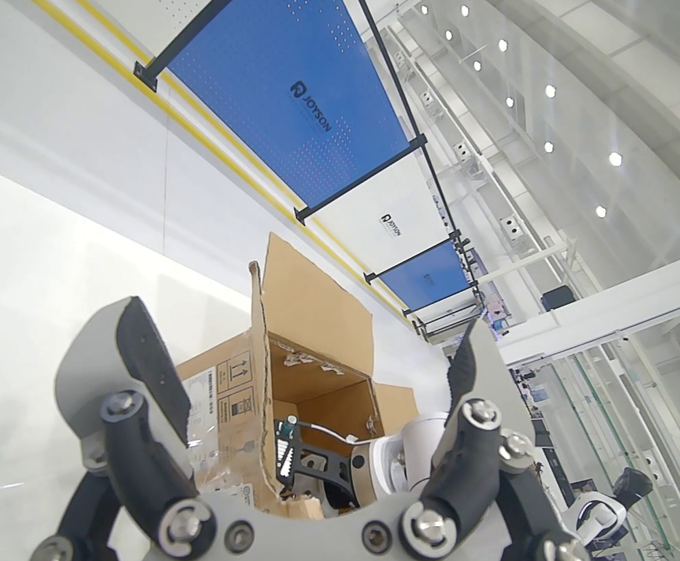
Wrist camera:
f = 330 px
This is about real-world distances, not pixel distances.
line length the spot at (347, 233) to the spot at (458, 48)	8.96 metres
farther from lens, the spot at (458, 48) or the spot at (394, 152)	the spot at (458, 48)
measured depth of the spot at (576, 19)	7.02 metres
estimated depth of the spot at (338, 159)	2.49 metres
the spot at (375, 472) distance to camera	0.33 metres
